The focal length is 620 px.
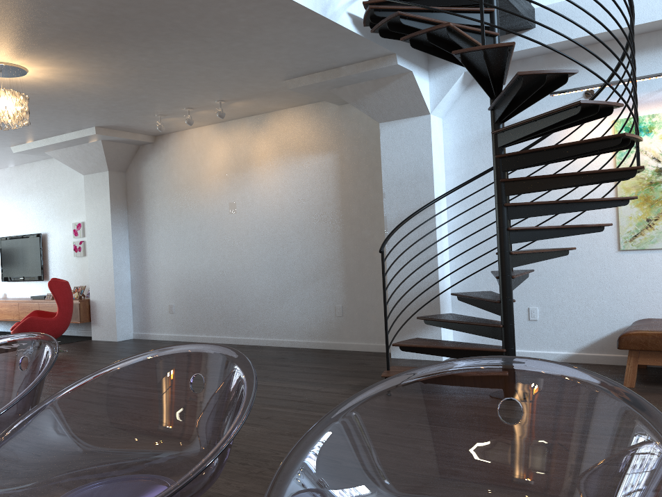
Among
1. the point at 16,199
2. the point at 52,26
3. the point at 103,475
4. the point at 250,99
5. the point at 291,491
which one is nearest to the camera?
the point at 291,491

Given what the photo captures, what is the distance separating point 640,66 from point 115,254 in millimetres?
7269

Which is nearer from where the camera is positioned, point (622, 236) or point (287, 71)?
point (622, 236)

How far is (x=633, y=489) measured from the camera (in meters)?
0.75

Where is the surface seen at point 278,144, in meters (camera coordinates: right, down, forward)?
(-0.66, -1.32, 7.80)

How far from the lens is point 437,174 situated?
21.1ft

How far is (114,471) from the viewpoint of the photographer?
1.19 m

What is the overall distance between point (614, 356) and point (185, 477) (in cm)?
561

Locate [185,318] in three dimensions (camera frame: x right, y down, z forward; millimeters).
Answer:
(-2072, 1002, 8806)

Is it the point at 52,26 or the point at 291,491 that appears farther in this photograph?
the point at 52,26

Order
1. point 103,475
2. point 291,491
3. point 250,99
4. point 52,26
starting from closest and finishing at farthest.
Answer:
point 291,491 → point 103,475 → point 52,26 → point 250,99

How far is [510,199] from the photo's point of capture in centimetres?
620

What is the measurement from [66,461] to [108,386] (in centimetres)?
16

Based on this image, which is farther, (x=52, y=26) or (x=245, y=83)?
(x=245, y=83)

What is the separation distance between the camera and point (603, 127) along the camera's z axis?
571 centimetres

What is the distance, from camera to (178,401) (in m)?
1.26

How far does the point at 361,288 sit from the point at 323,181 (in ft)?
4.52

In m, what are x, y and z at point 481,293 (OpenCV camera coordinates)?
(1.35, 0.40, 5.49)

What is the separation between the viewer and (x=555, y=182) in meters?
4.56

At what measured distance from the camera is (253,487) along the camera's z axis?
3159mm

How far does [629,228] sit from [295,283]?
3.86 meters

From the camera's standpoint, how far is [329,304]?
744 cm

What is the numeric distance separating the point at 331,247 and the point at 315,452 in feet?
21.3
